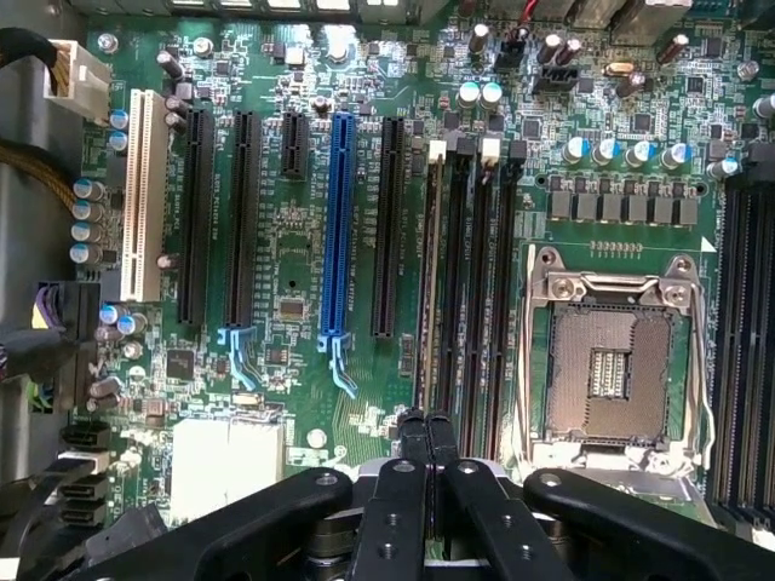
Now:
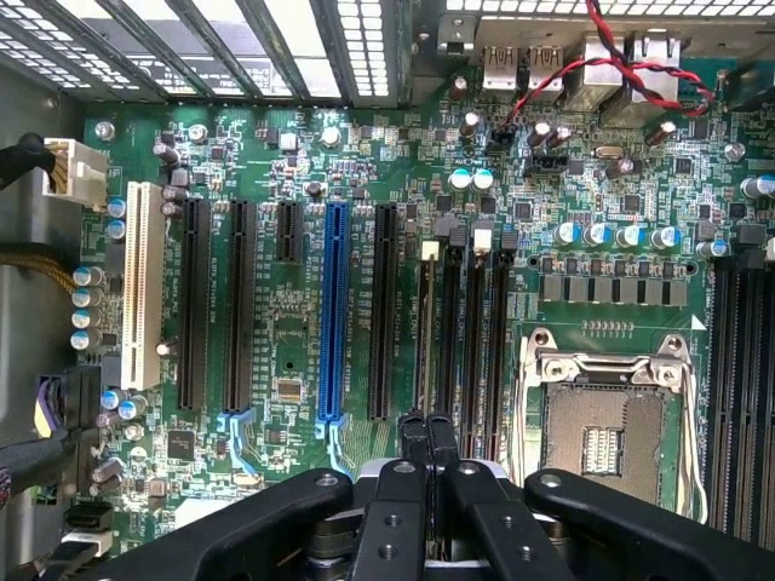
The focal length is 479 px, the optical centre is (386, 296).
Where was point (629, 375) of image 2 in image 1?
[637, 296]
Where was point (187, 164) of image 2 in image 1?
[191, 78]
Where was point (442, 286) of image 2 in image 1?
[449, 204]
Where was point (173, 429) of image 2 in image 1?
[173, 347]
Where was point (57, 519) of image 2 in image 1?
[53, 432]
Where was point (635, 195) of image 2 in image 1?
[645, 114]
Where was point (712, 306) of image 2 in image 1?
[722, 228]
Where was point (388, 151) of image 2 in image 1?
[395, 68]
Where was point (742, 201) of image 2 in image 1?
[755, 121]
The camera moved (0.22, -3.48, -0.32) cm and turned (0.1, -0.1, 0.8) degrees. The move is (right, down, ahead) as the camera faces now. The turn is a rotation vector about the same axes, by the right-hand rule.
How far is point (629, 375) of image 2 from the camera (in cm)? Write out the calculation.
Same point in image 1: (637, 296)
Lens distortion: small
Corrected for the turn = (637, 296) rotated by (-0.1, 0.1, -0.8) degrees = (638, 293)
Parallax in y = 293 - 375 = -82 px
Pixels from centre = 293 - 296 = -3 px
Depth = (focal length * move down - pixels from centre * move ahead) / parallax = (479 * (-3.48) - (-3) * (-0.32)) / (-82) = (-1666.92 - 0.96) / (-82) = -1667.88 / (-82) = 20.3 cm
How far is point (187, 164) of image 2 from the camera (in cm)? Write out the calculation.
Same point in image 1: (191, 78)
Lens distortion: small
Corrected for the turn = (191, 78) rotated by (-0.1, 0.1, -0.8) degrees = (189, 82)
Parallax in y = 82 - 164 = -82 px
Pixels from centre = 82 - 296 = -214 px
Depth = (focal length * move down - pixels from centre * move ahead) / parallax = (479 * (-3.48) - (-214) * (-0.32)) / (-82) = (-1666.92 - 68.48) / (-82) = -1735.4 / (-82) = 21.2 cm
